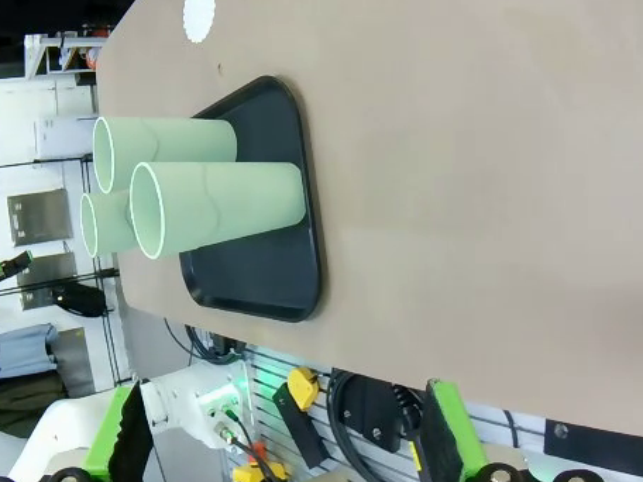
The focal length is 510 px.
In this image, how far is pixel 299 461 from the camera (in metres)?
0.874

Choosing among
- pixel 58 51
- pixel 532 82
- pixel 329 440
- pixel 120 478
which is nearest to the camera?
pixel 120 478

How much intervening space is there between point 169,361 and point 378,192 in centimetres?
333.8

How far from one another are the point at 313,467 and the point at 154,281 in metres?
0.442

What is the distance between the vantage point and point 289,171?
19.61 inches

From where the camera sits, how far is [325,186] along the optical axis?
48.8 cm

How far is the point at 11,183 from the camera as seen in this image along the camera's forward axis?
3.704m

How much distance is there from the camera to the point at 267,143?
549mm

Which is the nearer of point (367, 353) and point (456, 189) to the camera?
point (456, 189)

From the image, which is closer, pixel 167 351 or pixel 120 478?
pixel 120 478

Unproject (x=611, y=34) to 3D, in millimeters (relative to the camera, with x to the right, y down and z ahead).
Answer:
(176, -124, 257)

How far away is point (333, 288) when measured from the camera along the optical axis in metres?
0.498

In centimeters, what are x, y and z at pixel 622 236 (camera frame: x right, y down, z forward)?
(18.3, -0.4, 27.5)

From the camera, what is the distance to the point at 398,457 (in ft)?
2.194

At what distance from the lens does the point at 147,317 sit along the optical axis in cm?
371.0

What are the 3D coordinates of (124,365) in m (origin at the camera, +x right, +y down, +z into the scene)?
(-1.744, 1.115, 4.238)

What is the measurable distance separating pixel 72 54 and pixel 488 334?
11.500ft

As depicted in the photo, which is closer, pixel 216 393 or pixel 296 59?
pixel 296 59

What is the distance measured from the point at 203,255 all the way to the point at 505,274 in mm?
475

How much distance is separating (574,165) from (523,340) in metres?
0.126

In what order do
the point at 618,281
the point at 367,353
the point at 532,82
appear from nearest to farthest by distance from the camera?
the point at 618,281
the point at 532,82
the point at 367,353

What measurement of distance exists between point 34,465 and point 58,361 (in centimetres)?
359.2

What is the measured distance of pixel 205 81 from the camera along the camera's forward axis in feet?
2.129
